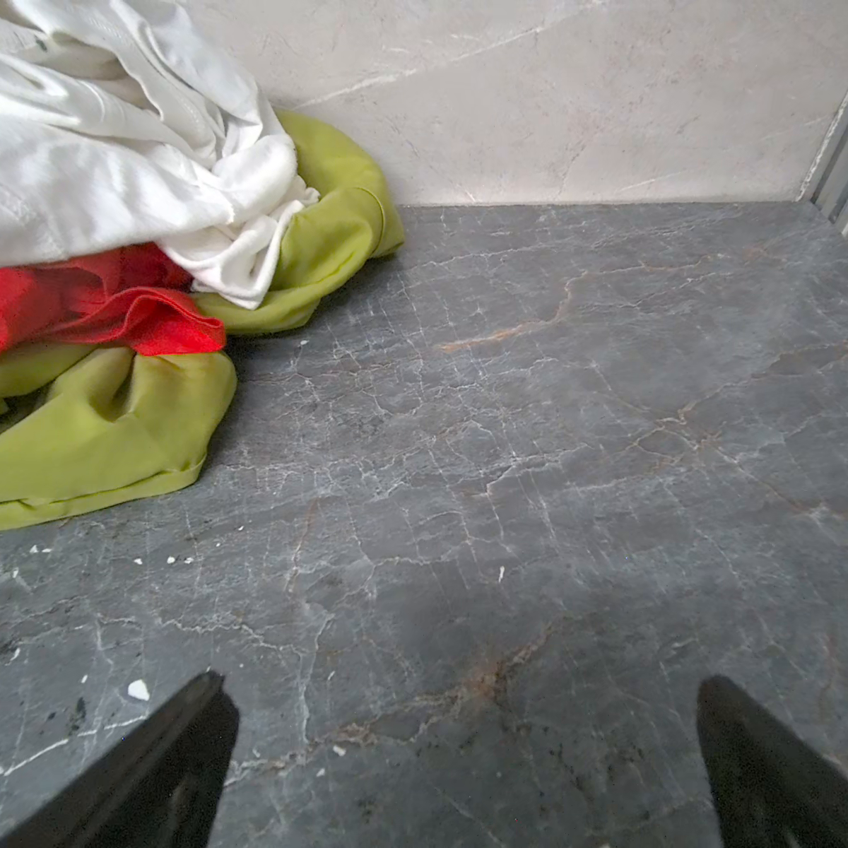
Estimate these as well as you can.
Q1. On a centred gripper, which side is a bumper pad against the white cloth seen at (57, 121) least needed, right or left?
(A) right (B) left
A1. A

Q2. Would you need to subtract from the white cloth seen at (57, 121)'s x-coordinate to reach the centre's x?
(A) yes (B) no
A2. B

